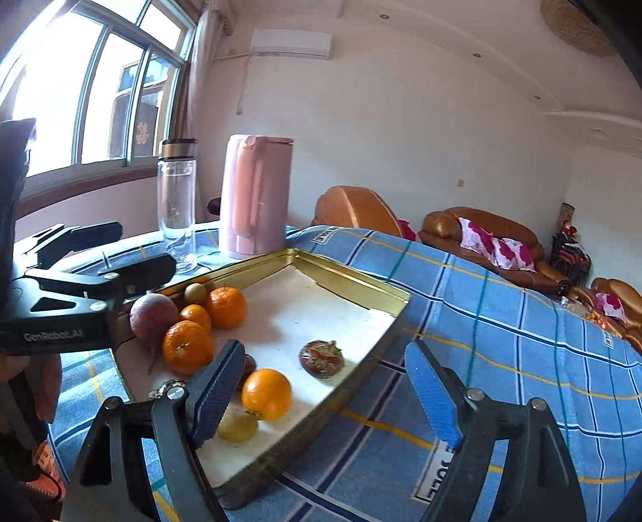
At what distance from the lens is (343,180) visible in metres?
2.354

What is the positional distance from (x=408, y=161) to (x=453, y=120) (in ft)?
2.674

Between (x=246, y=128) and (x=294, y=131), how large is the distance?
47.7cm

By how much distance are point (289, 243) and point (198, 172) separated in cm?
229.6

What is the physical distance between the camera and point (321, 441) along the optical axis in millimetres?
153

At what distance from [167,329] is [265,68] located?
2.660 metres

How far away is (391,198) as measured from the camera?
2.465m

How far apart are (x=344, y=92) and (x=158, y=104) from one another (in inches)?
69.72

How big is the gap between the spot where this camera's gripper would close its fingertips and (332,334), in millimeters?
141

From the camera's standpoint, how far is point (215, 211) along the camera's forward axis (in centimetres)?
187.1

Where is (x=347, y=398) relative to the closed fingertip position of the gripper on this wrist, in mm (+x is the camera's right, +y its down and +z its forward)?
(18, 62, 52)

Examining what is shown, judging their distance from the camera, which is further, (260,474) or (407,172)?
(407,172)

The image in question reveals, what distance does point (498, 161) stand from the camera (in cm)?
227.1

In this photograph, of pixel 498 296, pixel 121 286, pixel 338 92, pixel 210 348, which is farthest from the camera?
pixel 338 92

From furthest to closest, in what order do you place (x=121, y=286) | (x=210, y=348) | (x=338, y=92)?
(x=338, y=92)
(x=210, y=348)
(x=121, y=286)

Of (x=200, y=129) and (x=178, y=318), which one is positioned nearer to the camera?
(x=178, y=318)

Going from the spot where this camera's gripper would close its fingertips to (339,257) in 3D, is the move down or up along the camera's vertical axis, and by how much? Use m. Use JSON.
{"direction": "up", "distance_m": 0.069}

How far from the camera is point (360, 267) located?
408 millimetres

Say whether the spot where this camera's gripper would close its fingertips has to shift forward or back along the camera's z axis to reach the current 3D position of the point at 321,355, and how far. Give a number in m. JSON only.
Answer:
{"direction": "forward", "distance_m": 0.076}

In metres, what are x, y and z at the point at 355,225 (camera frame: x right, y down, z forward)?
(0.163, -0.264, 1.254)

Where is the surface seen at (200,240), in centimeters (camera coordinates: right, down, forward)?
(-25.3, -7.4, 45.9)

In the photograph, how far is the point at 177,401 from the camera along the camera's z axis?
2.57 inches

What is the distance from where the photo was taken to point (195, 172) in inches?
12.91

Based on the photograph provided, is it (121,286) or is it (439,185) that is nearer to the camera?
(121,286)

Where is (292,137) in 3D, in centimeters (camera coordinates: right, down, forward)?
(-30.9, -136.2, 212.5)

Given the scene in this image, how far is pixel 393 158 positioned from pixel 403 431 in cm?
259.1

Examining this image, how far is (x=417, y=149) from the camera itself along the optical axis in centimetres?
223.9
